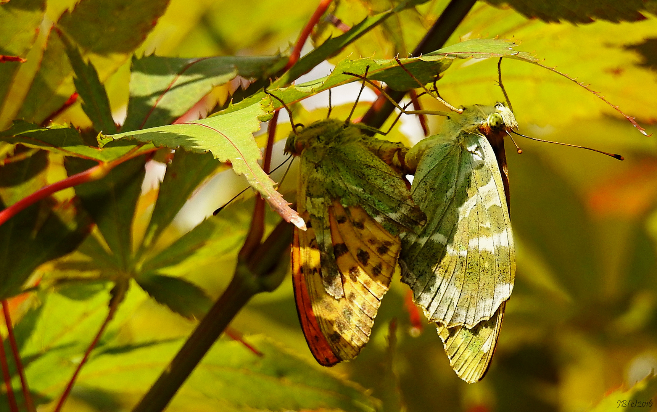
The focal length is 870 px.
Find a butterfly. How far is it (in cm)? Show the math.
Location: (463, 235)
Opposite edges: (463, 379), (467, 107)
Span in the image = sqrt((467 - 463)**2 + (379 - 107)**2) = 272 px
Physical span ~ 4.1 cm
Distance from the camera = focal length * physical span / span in the image = 870 * 4.1 / 272 = 13.1 cm
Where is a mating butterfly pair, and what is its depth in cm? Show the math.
Location: (404, 233)
Opposite edges: (353, 357), (453, 115)
Span in the image = sqrt((453 - 353)**2 + (357 - 115)**2) = 262 px
Physical span ~ 3.9 cm
Distance from the camera = focal length * physical span / span in the image = 870 * 3.9 / 262 = 13.0 cm
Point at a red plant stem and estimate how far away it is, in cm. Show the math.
Location: (260, 202)
Opposite edges: (248, 256), (276, 110)
Span in the image = sqrt((276 - 248)**2 + (256 - 110)**2) = 149 px
Physical span ~ 2.1 cm
Distance from the camera = focal length * physical span / span in the image = 870 * 2.1 / 149 = 12.3 cm
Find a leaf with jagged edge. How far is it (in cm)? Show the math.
Location: (392, 70)
Opposite edges: (226, 110), (534, 57)
Span in the image = sqrt((534 - 226)**2 + (110 - 57)**2) = 313 px
Physical span ~ 3.7 cm
Distance from the camera = focal length * physical span / span in the image = 870 * 3.7 / 313 = 10.3 cm
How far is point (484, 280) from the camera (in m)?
0.130
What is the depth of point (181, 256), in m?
0.134
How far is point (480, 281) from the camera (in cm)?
13.0
